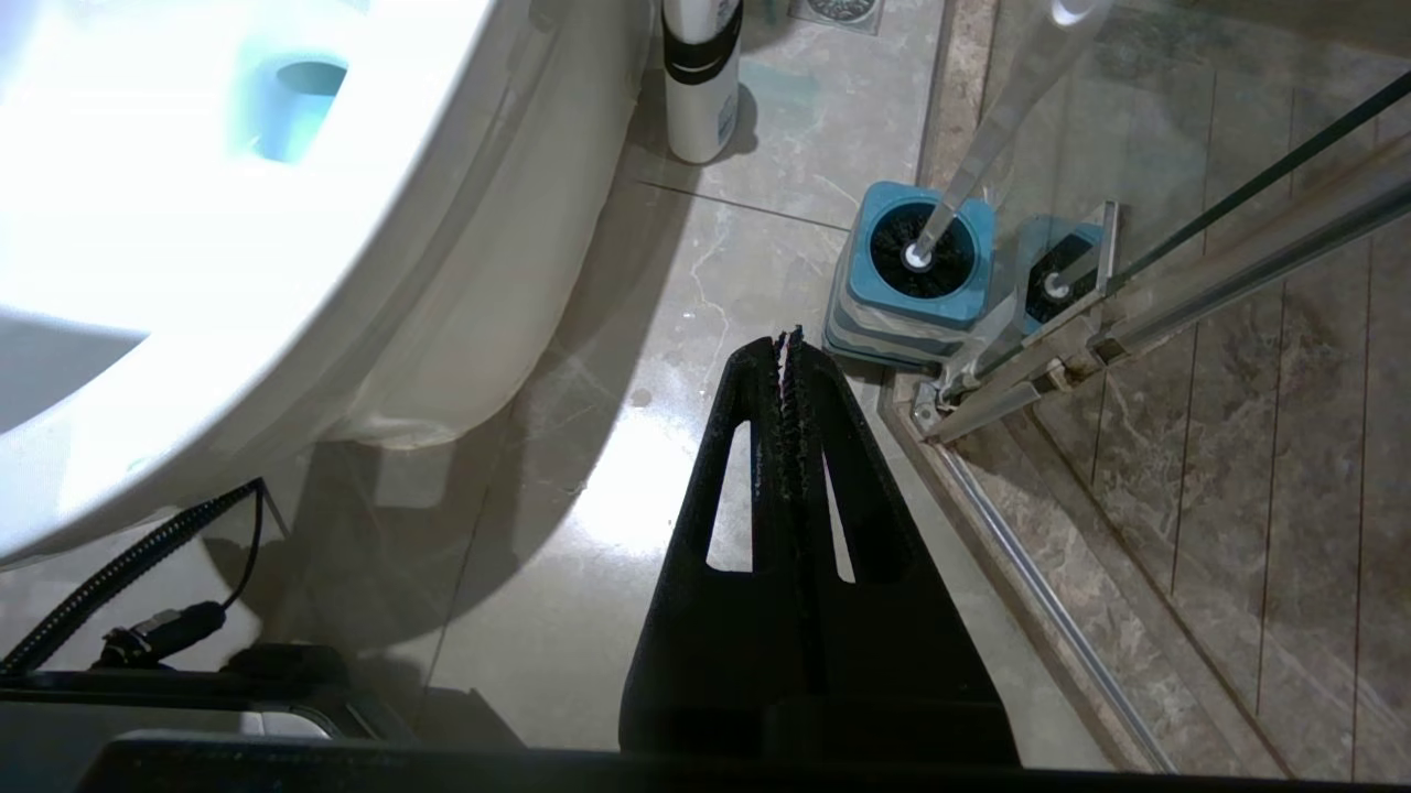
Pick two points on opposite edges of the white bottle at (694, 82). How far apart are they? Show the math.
Actual size ≈ 6.8 cm
Edges: (664, 82), (739, 82)
Apparent size = 739 - 664 = 75 px
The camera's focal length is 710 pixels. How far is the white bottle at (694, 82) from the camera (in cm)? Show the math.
Depth = focal length × actual size / apparent size = 710 × 6.8 / 75 = 64.4 cm
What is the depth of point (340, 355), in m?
0.310
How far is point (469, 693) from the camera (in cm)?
60.7
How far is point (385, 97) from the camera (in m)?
0.294
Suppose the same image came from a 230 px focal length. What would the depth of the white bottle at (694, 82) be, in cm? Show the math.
Depth = focal length × actual size / apparent size = 230 × 6.8 / 75 = 20.9 cm
